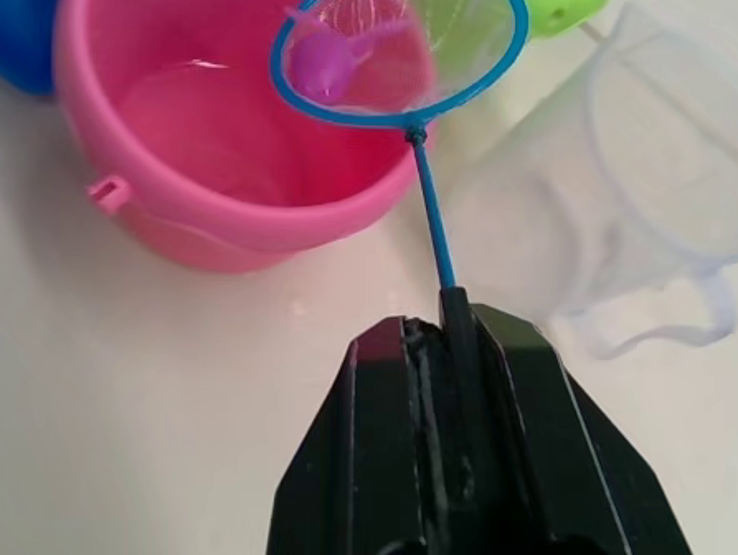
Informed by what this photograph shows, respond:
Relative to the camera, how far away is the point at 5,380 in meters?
0.21

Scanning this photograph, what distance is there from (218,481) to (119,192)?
108mm

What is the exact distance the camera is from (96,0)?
0.18 metres

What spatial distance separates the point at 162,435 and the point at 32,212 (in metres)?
0.09

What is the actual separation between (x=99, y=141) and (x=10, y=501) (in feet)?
0.39

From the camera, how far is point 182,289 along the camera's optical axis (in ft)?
0.78

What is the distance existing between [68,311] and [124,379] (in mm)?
30

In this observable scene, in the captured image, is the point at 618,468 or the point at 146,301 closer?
the point at 618,468

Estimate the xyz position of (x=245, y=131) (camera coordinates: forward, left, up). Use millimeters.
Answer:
(258, 49, 58)

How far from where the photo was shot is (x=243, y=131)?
0.26 meters

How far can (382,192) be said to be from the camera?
7.71 inches

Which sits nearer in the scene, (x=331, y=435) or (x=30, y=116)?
(x=331, y=435)

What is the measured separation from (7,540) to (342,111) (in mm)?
164

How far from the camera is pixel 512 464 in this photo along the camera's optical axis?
0.06 m

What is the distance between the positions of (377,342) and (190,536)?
17.0 cm

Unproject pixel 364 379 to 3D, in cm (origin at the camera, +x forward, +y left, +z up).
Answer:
(7.1, 0.1, -1.1)

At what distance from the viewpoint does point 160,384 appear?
227 mm

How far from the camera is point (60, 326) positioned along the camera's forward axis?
0.22 metres

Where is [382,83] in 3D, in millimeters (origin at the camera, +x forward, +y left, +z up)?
(188, -4, 56)

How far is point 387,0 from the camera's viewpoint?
0.19 metres

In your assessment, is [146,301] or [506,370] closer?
[506,370]
